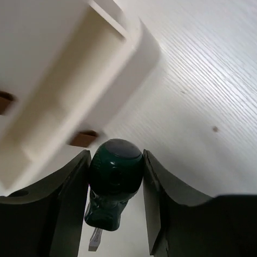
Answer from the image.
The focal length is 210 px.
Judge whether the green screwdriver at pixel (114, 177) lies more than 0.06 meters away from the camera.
yes
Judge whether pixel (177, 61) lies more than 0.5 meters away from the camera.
no
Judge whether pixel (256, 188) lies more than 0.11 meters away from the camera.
yes
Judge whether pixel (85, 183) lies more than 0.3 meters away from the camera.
no
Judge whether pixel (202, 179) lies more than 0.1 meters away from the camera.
yes
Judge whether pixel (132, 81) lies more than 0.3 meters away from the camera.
no
